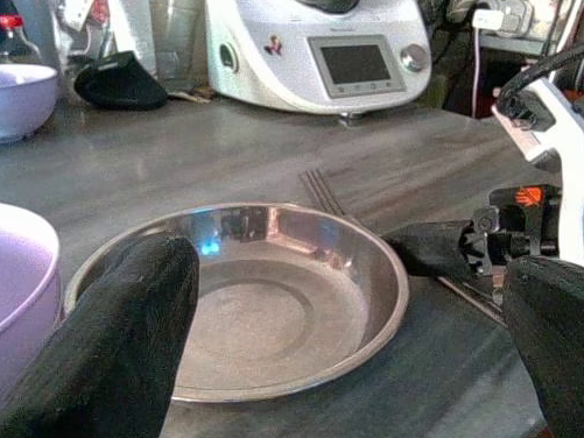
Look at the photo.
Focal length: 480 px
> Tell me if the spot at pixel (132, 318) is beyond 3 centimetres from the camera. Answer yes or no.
Yes.
